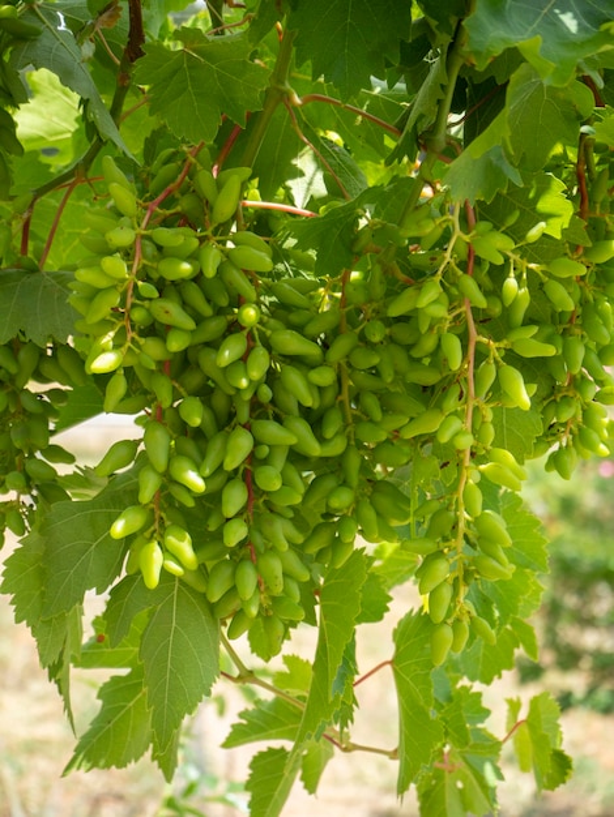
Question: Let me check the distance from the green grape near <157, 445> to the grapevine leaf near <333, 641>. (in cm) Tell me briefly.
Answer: About 13.9 cm apart.

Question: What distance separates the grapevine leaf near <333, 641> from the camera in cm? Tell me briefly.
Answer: About 73.1 cm.

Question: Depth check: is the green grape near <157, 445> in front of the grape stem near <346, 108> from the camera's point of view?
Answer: Yep.

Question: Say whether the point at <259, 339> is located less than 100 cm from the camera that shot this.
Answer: Yep.

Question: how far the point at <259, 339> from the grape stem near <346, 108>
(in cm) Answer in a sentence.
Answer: My estimate is 16.6 cm.

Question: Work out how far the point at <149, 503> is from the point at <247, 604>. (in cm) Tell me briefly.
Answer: Estimated: 5.7 cm.

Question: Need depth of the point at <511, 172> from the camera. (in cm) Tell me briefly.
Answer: Close to 64.6 cm.

